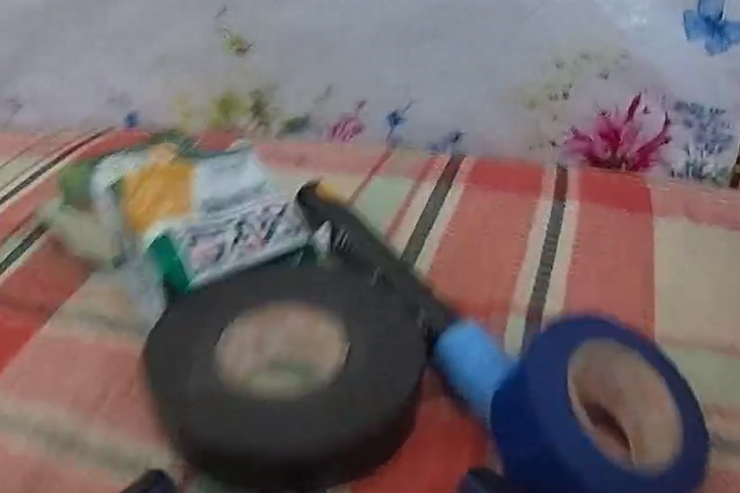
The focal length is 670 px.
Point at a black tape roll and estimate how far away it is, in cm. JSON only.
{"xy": [282, 376], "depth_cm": 16.9}
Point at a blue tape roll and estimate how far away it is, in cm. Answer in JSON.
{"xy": [546, 445], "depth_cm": 13.7}
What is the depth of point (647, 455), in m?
0.141
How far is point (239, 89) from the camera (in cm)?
33.8
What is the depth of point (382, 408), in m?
0.158
